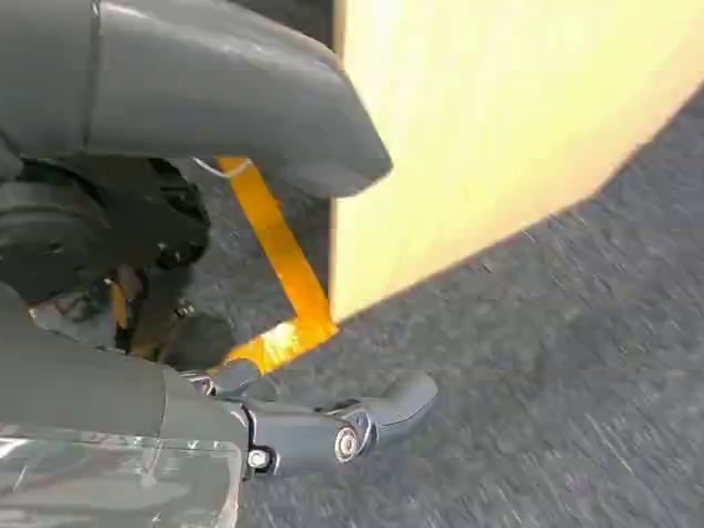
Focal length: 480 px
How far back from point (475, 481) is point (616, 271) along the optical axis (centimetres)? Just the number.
16.9
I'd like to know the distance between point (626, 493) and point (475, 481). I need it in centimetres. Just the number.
21.6
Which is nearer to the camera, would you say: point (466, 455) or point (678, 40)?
point (678, 40)
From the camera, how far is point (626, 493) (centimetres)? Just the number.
71.1
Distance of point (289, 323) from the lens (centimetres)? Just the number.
77.6
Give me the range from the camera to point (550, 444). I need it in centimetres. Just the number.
73.0
